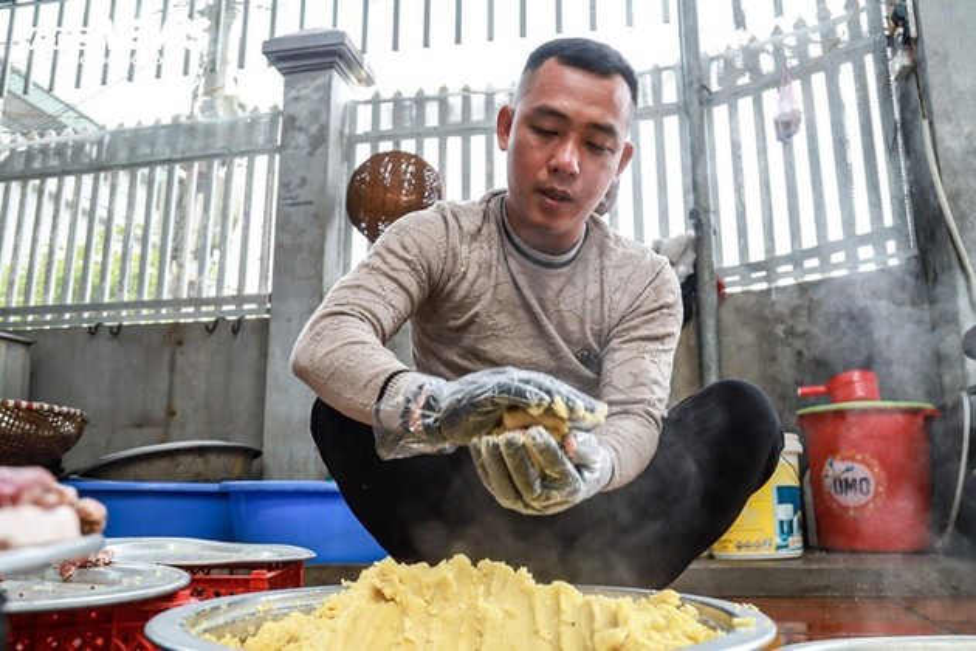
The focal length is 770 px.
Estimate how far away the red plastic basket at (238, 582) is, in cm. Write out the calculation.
Opposite edges: (189, 584), (305, 577)
True span ≈ 25.2 cm
Apparent span = √((305 - 189)² + (584 - 577)²) = 116 px
Depth = focal length · true span / apparent span = 770 · 25.2 / 116 = 167.3 cm
